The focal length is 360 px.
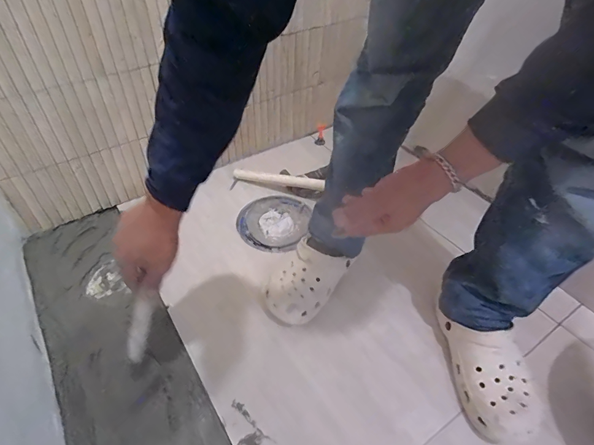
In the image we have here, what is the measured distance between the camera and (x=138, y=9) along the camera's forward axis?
2.177ft

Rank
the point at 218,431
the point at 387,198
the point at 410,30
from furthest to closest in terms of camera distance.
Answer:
the point at 218,431 > the point at 410,30 > the point at 387,198

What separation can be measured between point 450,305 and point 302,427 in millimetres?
306

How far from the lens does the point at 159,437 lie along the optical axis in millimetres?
535

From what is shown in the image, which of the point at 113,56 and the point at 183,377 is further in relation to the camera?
the point at 113,56

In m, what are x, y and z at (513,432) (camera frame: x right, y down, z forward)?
(0.301, 0.293, 0.520)

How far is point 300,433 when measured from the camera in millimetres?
552

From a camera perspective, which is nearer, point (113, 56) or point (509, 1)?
point (113, 56)

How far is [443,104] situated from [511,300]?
0.499 meters

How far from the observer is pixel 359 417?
57.2 cm

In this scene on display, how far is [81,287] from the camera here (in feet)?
2.349

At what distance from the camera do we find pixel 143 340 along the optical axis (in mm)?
507

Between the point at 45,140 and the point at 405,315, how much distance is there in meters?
0.795

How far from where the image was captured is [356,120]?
0.582 metres

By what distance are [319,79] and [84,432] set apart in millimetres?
956

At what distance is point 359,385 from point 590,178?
0.432 m

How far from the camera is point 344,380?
0.607m

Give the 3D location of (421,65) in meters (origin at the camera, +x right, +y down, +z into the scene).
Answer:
(0.177, -0.225, 0.526)

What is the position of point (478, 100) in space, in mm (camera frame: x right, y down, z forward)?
(399, -272, 821)

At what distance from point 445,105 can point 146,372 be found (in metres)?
0.840

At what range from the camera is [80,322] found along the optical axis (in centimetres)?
65.7

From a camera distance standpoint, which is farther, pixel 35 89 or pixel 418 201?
pixel 35 89

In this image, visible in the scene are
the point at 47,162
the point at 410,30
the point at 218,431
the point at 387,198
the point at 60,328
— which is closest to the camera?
the point at 387,198
